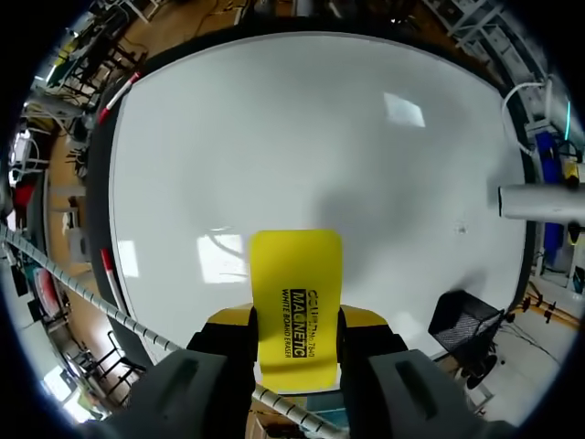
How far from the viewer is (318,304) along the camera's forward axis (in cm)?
9.3

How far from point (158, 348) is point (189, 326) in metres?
0.12

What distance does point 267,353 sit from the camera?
91 millimetres

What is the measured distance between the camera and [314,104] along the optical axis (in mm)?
201

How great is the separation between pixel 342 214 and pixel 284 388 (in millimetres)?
177

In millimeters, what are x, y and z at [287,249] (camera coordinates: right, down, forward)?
(-5, 13, 96)

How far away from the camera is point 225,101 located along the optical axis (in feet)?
0.66

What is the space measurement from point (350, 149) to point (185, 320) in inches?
12.60

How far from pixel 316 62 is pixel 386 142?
146 mm

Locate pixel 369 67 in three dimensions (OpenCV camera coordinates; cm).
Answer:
(10.4, -22.4, 19.3)

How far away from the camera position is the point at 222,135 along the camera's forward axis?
0.669ft

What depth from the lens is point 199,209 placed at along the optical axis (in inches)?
8.28

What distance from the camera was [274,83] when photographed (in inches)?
7.81

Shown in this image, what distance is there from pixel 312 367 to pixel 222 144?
234 mm

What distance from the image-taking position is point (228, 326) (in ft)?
0.25

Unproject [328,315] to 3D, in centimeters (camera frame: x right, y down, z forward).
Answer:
(1.6, 4.8, 9.3)

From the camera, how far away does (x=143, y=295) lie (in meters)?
0.22

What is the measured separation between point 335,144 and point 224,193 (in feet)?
0.46
